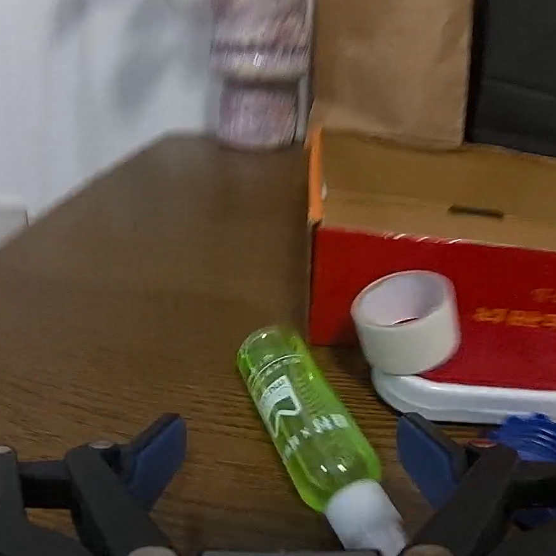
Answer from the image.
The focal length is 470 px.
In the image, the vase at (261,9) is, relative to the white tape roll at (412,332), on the left.
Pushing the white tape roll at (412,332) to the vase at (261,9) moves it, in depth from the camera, farther
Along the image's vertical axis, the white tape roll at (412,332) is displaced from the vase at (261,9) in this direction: down.
